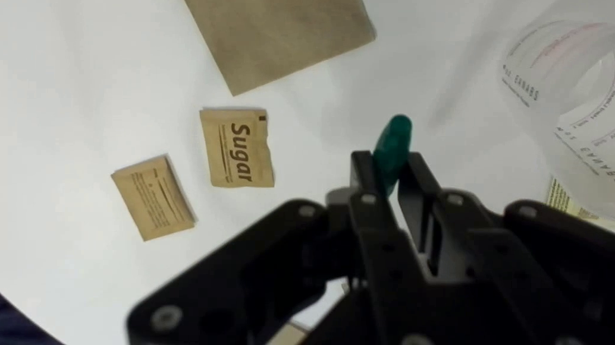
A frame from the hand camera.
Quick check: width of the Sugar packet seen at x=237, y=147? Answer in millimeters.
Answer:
45
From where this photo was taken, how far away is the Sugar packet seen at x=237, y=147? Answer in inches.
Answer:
12.5
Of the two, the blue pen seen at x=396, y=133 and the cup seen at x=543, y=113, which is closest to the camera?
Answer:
blue pen
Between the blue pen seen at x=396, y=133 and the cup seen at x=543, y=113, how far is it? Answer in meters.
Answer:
0.096
